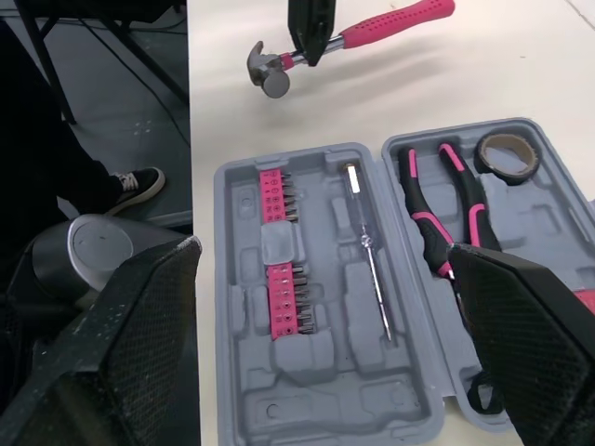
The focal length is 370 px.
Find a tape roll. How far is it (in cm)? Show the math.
Pixel: (527, 153)
Edge pixels: (477, 144), (536, 170)
Size in the image = √((536 − 477)² + (170 − 144)²) = 64 px
Actual size ≈ 4.3 cm
Distance = focal length × actual size ÷ size in the image = 370 × 4.3 ÷ 64 = 24.9 cm
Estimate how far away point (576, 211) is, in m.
0.23
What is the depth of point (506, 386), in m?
0.08
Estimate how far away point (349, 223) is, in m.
0.25
